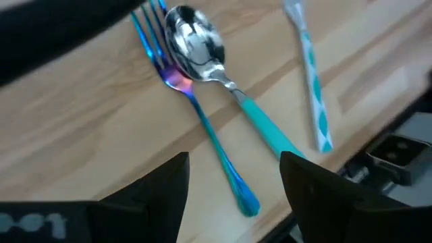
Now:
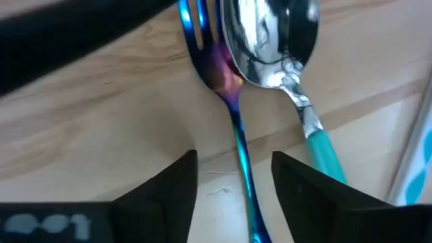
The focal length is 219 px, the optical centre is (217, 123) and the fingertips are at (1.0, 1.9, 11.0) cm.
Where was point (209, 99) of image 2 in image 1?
[176, 97]
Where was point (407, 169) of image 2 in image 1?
[313, 113]
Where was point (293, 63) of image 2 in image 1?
[216, 62]
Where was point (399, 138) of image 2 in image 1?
[301, 94]
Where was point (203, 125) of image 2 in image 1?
[178, 113]
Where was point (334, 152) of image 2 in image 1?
[263, 112]
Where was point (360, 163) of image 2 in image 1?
[284, 116]
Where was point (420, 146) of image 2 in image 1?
[313, 95]
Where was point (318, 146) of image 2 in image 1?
[250, 109]
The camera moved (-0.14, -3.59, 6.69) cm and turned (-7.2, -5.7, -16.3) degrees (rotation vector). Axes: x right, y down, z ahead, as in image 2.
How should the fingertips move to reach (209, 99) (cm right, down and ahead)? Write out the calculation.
In image 1: (176, 97)
Lens distortion: small
With the camera's turn undone = (176, 97) rotated by (7.2, 5.7, 16.3) degrees = (210, 62)
Shift in y = 62 - 99 = -37 px
Pixels from centre = 62 - 123 = -61 px
Depth = (focal length * move down - pixels from centre * move ahead) / shift = (219 * (-3.59) - (-61) * 6.69) / (-37) = (-786.21 - (-408.09)) / (-37) = -378.12 / (-37) = 10.2 cm
Right of the camera = (x - centre x) * depth / focal length = (209 - 217) * 10.2 / 219 = -0.4 cm
Down from the camera = (y - centre y) * depth / focal length = (99 - 123) * 10.2 / 219 = -1.1 cm
From the fingertips = (right, down, depth) - fingertips = (-0.4, -1.1, 10.2) - (1.0, 1.9, 11.0) = (-1.4, -3.0, -0.8) cm
Between the fingers? no
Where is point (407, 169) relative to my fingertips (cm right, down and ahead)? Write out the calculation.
In image 1: (313, 113)
Lens distortion: small
With the camera's turn undone = (313, 113) rotated by (7.2, 5.7, 16.3) degrees = (344, 117)
Shift in x = 344 - 407 = -63 px
Pixels from centre = 344 - 217 = 127 px
Depth = (focal length * move right - pixels from centre * move ahead) / shift = (219 * (-0.14) - 127 * 6.69) / (-63) = (-30.66 - 849.63) / (-63) = -880.29 / (-63) = 14.0 cm
Right of the camera ≈ 12.3 cm
Down from the camera ≈ 3.0 cm
From the fingertips = (right, down, depth) - fingertips = (12.3, 3.0, 14.0) - (1.0, 1.9, 11.0) = (11.3, 1.1, 3.0) cm
Between the fingers? no
